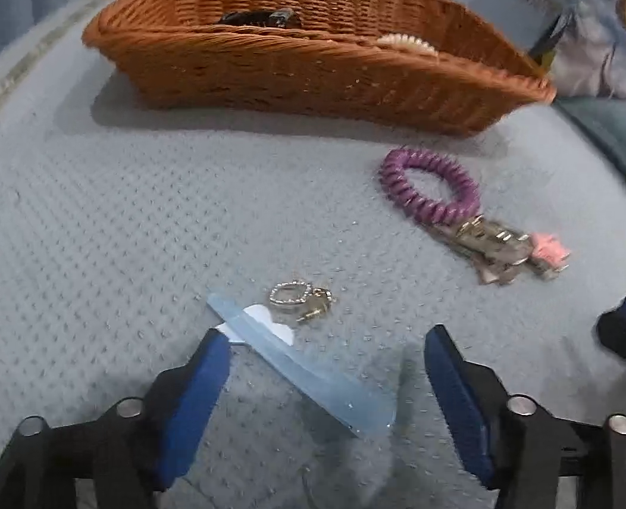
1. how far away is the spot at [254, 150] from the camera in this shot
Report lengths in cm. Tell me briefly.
Roughly 18.9 centimetres from the viewpoint.
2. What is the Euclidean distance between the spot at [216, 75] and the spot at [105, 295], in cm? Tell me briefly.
They're about 12.7 centimetres apart.
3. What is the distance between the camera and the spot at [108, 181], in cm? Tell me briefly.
The depth is 16.2 centimetres.
